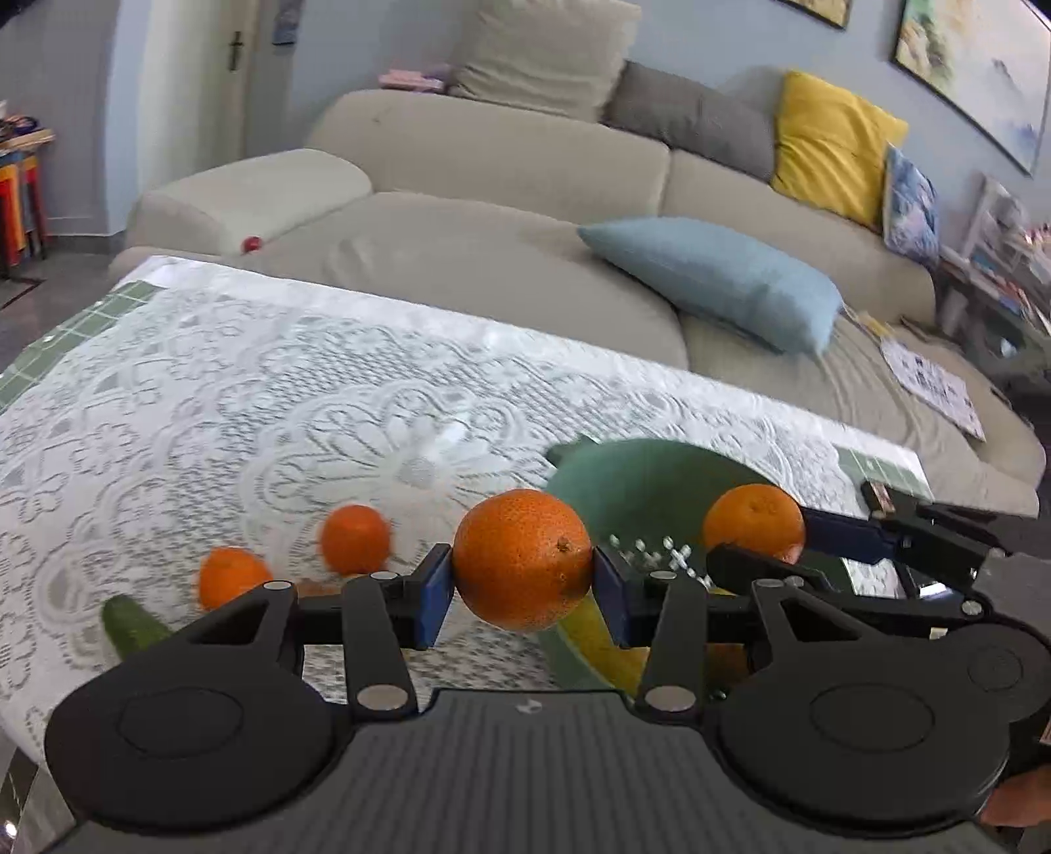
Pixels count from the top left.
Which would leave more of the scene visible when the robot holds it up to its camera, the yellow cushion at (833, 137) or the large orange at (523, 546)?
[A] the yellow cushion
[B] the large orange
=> [B]
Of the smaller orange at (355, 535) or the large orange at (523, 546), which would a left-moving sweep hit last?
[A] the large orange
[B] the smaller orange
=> [B]
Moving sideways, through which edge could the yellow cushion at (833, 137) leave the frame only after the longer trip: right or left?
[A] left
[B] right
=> [A]
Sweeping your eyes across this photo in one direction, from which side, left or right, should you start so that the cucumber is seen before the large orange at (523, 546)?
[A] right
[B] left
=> [B]
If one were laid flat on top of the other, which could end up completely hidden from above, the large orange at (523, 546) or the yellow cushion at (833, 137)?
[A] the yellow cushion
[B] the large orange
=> [B]
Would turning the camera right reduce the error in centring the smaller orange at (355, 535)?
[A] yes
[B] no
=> [B]
